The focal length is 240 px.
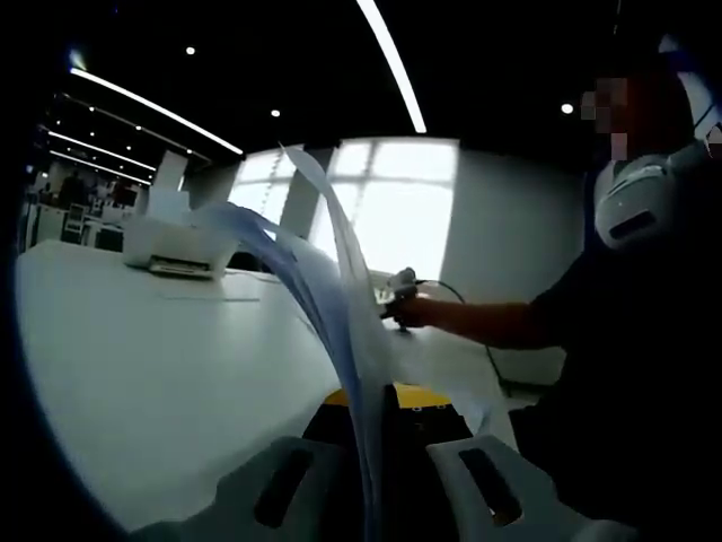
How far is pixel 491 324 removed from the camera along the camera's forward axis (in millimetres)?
458

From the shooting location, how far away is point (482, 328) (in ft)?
1.532

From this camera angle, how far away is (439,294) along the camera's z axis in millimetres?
2302

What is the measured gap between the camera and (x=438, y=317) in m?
0.539

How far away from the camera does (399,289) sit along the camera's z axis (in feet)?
1.962

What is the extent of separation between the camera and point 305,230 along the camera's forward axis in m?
2.875
